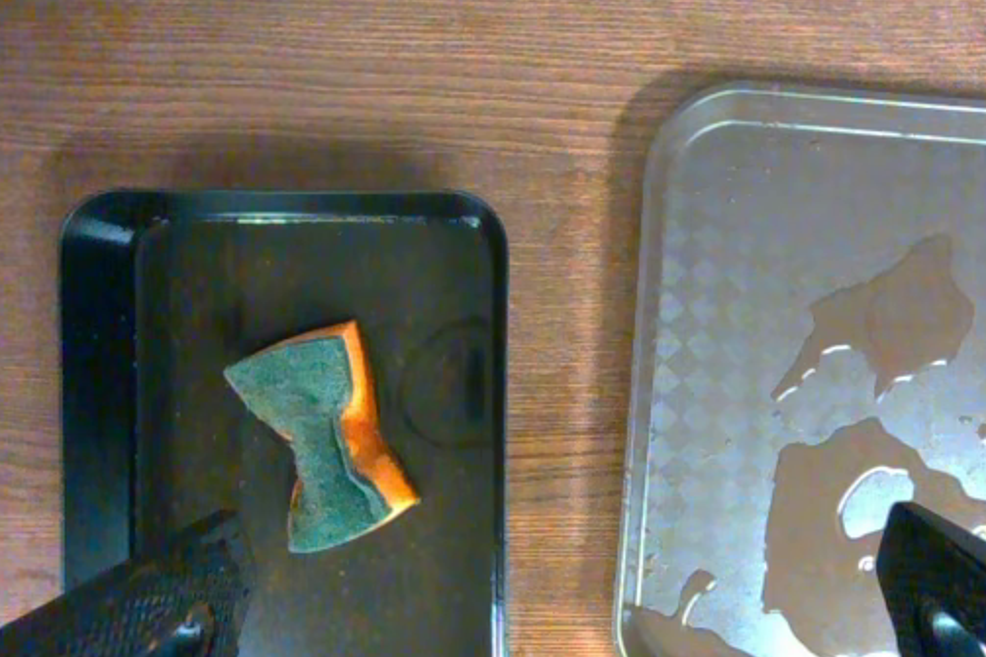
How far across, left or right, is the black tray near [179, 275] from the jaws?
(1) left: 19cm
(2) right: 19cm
(1)
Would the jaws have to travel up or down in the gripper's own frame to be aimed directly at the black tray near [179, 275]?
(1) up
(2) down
(2)
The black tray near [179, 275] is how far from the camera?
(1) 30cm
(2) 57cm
(1)
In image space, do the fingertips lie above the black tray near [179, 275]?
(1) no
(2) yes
(1)
